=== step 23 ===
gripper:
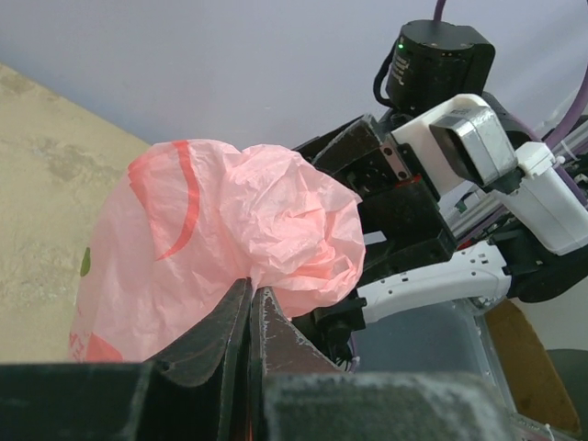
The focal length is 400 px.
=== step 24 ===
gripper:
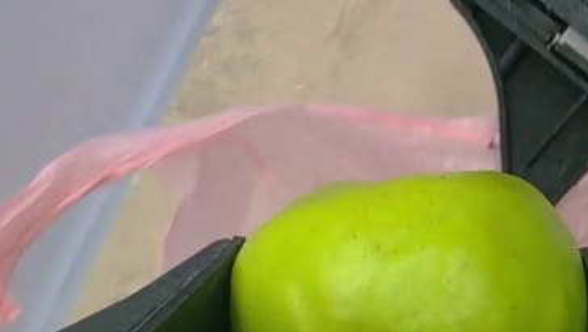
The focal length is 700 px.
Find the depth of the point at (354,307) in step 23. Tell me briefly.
Looks like 53.7 centimeters.
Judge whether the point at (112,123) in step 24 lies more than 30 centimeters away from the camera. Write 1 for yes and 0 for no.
1
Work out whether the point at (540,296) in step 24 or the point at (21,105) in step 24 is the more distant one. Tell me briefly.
The point at (21,105) in step 24 is deeper.
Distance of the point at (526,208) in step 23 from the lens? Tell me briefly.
I'd estimate 43.1 centimeters.
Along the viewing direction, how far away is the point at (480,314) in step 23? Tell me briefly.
I'd estimate 102.4 centimeters.
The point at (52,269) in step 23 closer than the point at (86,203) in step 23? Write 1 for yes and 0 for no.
1
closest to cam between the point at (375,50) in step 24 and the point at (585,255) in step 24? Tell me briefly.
The point at (585,255) in step 24.
